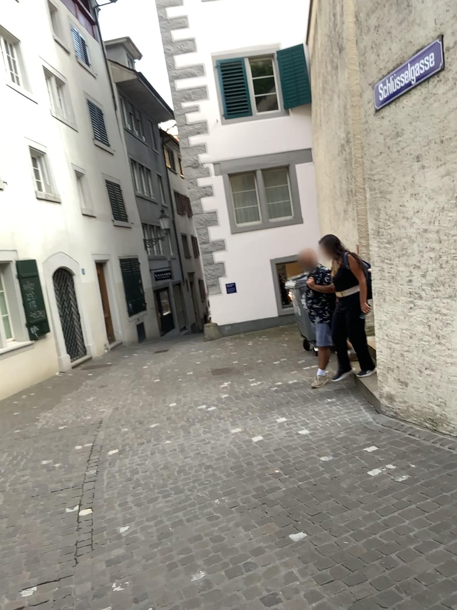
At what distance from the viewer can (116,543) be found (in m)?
3.17

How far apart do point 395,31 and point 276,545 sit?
3.50 m

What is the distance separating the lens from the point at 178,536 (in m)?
3.06

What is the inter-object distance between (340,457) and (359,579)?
4.93 ft

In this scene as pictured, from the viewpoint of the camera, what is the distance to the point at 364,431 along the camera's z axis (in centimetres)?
412

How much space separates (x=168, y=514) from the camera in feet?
11.2

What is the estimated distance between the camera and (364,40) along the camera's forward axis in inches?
162

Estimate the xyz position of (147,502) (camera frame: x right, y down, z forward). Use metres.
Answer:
(-0.58, 1.48, 3.69)

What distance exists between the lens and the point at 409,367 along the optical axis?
3.92 meters

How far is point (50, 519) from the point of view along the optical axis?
12.4 ft

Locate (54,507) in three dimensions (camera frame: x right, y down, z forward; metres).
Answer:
(-1.36, 1.65, 4.01)

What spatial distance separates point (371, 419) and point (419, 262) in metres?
1.46

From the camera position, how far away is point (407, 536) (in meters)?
2.46

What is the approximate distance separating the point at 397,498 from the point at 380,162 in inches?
97.4

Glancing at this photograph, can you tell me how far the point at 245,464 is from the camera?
4.01m

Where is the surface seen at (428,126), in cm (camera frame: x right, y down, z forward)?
(134, -114, 338)
